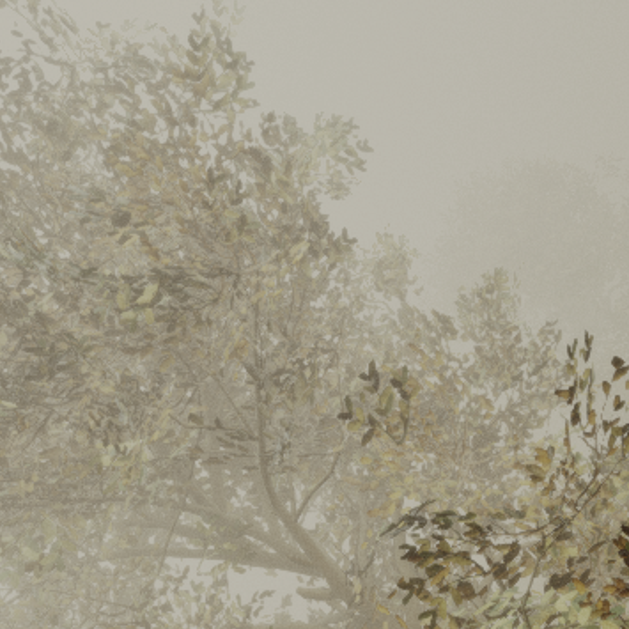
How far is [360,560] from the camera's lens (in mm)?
7868

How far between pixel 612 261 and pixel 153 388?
2769 centimetres

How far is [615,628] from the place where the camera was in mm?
3052

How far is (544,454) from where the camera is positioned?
2.81m

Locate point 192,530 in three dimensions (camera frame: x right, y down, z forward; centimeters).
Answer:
(-169, 305, 790)

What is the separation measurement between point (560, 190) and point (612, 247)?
425 cm

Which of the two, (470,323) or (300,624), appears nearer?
(300,624)

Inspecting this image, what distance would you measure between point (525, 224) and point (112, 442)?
31370 millimetres

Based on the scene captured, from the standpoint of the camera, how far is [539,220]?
30.6m

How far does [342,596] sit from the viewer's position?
21.8 ft

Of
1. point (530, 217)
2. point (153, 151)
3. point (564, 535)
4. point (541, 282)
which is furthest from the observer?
point (530, 217)

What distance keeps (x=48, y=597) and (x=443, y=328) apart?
6273mm

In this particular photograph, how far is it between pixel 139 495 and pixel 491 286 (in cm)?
616

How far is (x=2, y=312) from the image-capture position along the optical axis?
198 inches

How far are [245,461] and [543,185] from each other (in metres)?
26.8

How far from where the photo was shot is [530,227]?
3220 cm

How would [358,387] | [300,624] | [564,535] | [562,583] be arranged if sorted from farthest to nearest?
[358,387], [300,624], [564,535], [562,583]

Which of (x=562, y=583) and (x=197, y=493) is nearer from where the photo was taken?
(x=562, y=583)

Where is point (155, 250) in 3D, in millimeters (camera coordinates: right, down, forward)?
(-1147, -443, 4421)

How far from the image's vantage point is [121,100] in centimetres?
699

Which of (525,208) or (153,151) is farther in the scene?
(525,208)

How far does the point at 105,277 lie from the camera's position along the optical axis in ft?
14.5
